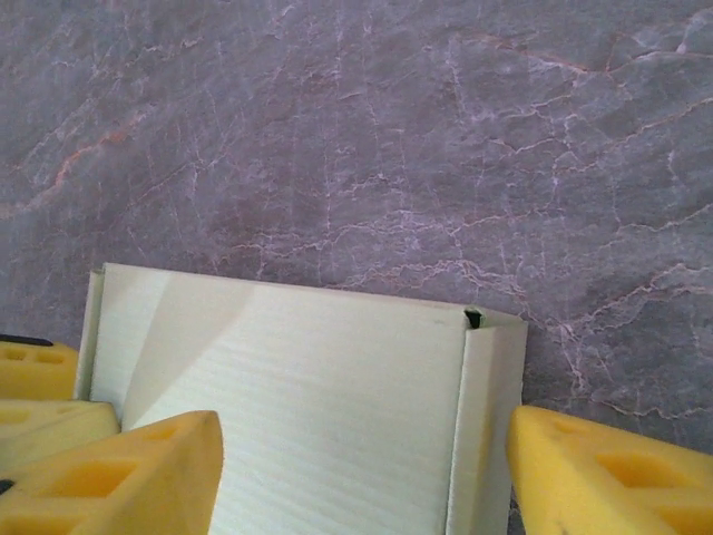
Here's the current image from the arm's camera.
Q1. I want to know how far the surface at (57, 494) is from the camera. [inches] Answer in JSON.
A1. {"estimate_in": 2.6}

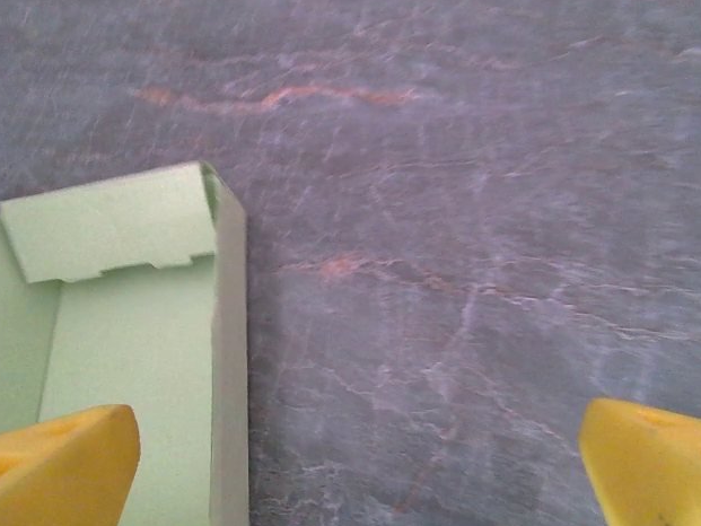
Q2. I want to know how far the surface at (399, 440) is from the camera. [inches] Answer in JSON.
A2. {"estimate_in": 6.8}

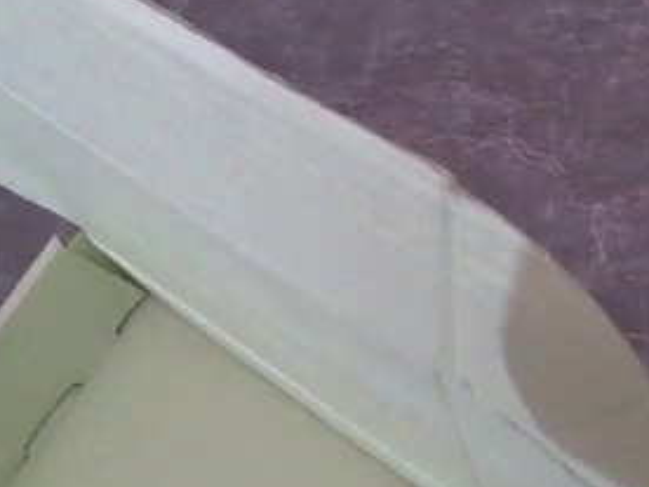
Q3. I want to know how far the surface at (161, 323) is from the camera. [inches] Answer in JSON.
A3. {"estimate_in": 11.7}

